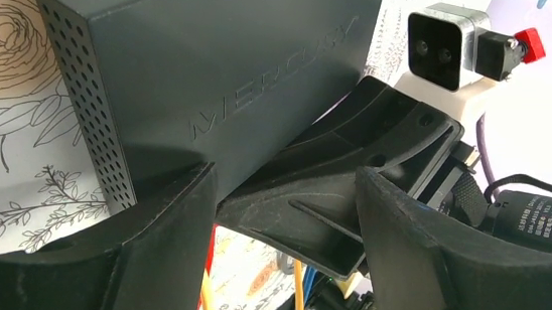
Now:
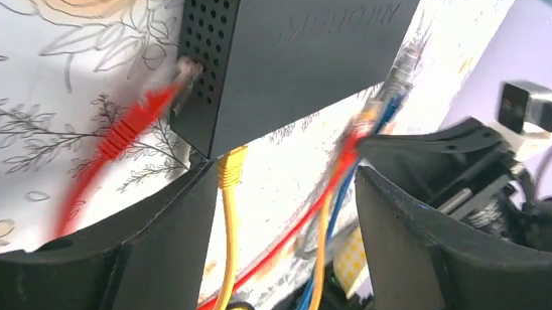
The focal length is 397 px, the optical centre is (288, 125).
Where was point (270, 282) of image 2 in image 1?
[264, 293]
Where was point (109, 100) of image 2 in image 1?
[55, 169]
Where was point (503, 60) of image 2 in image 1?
hidden
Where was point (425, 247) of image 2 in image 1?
on the gripper
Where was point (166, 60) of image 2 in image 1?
hidden
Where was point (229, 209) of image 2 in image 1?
hidden
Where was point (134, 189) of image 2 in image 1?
hidden
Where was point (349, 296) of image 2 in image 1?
[346, 295]
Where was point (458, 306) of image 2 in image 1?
on the gripper
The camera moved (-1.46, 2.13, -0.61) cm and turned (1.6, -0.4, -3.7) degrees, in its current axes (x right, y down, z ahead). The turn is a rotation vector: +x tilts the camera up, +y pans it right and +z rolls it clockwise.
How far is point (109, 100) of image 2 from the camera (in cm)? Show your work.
Same point in image 1: (55, 169)
Lens distortion: small
With the camera's turn undone = (55, 169) rotated by (-1.6, 0.4, 3.7) degrees = (55, 165)
Disparity in y = 165 - 100 = 65 px
Pixels from centre = 165 - 125 = 40 px
Depth = (focal length * move down - pixels from centre * move ahead) / disparity = (397 * 2.13 - 40 * (-0.61)) / 65 = (845.61 - (-24.4)) / 65 = 870.01 / 65 = 13.4 cm
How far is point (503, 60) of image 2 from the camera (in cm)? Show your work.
Same point in image 1: hidden, so can't triangulate
Depth: about 71.8 cm
